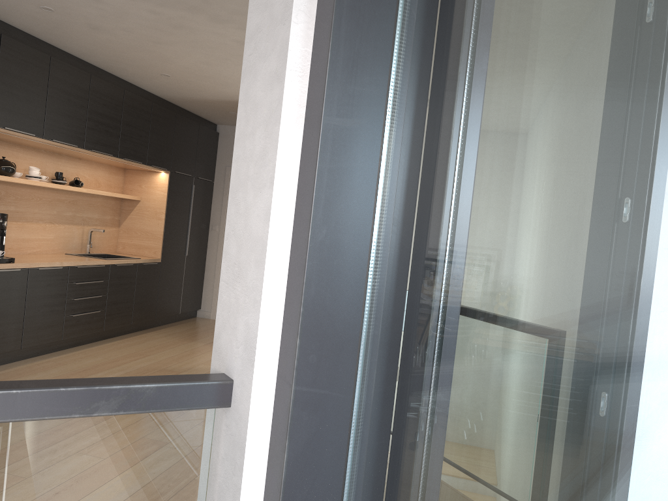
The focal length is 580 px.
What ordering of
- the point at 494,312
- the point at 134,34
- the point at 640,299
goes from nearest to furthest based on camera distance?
1. the point at 640,299
2. the point at 494,312
3. the point at 134,34

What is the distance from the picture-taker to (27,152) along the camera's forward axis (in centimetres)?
547

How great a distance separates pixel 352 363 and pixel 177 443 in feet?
1.11

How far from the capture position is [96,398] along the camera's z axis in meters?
0.91

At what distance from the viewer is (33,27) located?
4461 millimetres

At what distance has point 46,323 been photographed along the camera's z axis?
514 centimetres

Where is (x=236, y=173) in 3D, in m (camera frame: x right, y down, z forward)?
(-0.19, -0.15, 1.10)

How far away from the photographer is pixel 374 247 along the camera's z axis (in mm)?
988

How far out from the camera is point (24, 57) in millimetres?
4557

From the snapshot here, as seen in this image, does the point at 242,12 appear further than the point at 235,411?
Yes

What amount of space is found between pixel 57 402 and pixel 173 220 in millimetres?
6418

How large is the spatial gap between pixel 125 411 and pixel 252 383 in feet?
0.68

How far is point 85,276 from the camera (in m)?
5.59

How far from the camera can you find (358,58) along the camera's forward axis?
95 centimetres

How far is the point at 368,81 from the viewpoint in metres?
0.96

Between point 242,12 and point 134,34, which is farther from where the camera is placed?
point 134,34

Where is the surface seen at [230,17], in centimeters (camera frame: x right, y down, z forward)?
(-67, -151, 376)

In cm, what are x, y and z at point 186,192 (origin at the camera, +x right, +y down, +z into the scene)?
(-187, -73, 734)

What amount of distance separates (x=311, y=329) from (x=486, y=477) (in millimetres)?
350

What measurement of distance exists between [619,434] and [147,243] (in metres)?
6.84

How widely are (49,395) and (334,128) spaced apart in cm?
60

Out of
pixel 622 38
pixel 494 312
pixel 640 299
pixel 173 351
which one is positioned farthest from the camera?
pixel 173 351
